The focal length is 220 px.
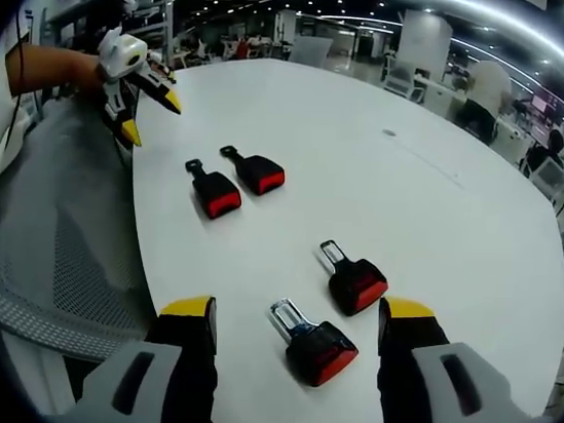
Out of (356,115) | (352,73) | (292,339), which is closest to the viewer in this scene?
(292,339)

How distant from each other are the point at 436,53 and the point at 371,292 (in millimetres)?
4880

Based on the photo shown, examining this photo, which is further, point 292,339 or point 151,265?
point 151,265

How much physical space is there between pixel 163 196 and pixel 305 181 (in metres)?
0.243

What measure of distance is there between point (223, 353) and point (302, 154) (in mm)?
378

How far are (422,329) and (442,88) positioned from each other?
3433mm

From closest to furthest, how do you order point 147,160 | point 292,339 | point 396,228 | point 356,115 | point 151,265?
point 292,339
point 151,265
point 396,228
point 147,160
point 356,115

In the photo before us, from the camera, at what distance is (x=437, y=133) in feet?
2.160

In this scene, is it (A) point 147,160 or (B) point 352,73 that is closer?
(A) point 147,160

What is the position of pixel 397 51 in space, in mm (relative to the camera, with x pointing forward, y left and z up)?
(3109, -2327, 3276)

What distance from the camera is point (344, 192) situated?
359mm

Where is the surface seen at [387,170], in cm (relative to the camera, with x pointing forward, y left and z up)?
(42.6, -22.7, 8.7)

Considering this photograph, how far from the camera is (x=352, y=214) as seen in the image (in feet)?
1.058

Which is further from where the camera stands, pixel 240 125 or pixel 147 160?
pixel 240 125

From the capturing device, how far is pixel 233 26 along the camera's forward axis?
11.531 feet

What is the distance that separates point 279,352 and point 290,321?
35mm

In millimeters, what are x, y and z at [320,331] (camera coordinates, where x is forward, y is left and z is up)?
(171, -33, -106)

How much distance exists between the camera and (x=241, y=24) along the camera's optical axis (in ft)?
11.540

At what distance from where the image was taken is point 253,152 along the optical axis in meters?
0.426

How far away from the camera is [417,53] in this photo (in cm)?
282.1

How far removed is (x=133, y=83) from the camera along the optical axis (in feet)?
0.846

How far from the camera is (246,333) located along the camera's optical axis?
0.627ft

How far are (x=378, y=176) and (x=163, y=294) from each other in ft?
1.371
